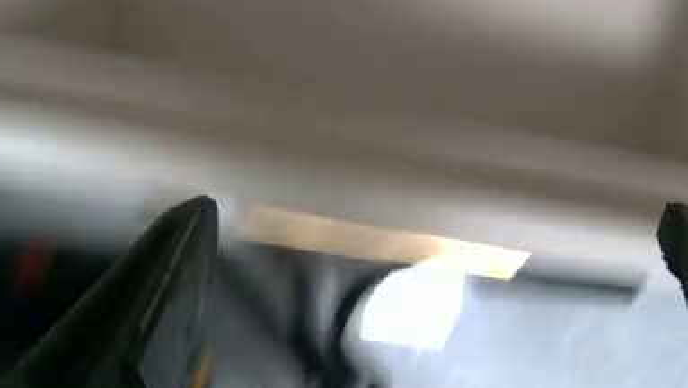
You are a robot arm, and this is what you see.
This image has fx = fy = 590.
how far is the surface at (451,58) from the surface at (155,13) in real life Just about 18.9 cm.
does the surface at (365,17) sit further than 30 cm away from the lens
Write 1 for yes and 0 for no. 1
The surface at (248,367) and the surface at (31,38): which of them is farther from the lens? That would be the surface at (248,367).
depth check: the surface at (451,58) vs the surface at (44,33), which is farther The surface at (451,58) is further.
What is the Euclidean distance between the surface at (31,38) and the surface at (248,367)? I'd say 38.6 cm.
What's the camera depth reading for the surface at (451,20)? It's 37.8 cm away.
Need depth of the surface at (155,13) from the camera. Around 38.7 cm.
